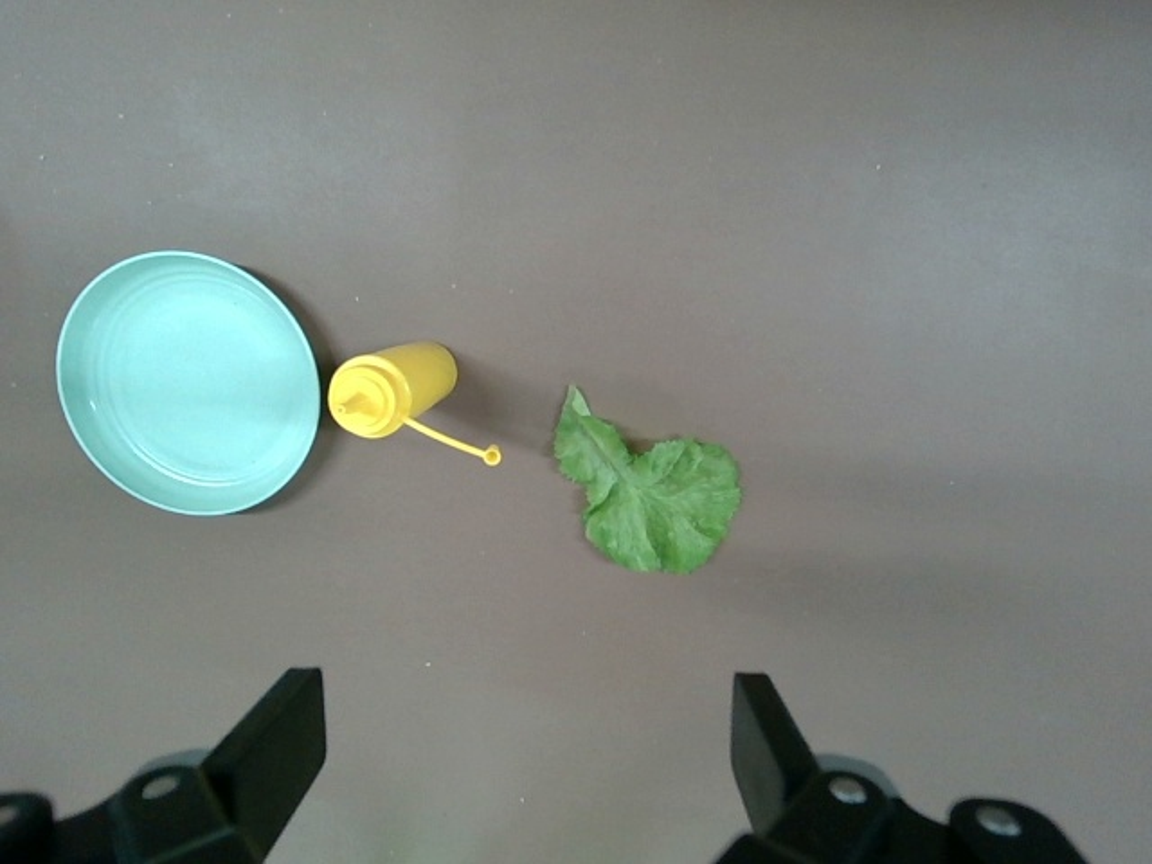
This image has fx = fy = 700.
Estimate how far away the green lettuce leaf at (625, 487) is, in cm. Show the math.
True span ≈ 14.4 cm
Opposite edges: (557, 459), (727, 529)
Span in the image = √((727 - 557)² + (529 - 459)²) = 184 px
Distance from the camera = focal length · true span / span in the image = 700 · 14.4 / 184 = 54.8 cm
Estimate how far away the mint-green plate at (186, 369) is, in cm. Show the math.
True span ≈ 19.9 cm
Opposite edges: (89, 284), (286, 482)
Span in the image = √((286 - 89)² + (482 - 284)²) = 279 px
Distance from the camera = focal length · true span / span in the image = 700 · 19.9 / 279 = 49.9 cm
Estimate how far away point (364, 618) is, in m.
0.578
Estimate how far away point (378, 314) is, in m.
0.525
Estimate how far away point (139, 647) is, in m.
0.590
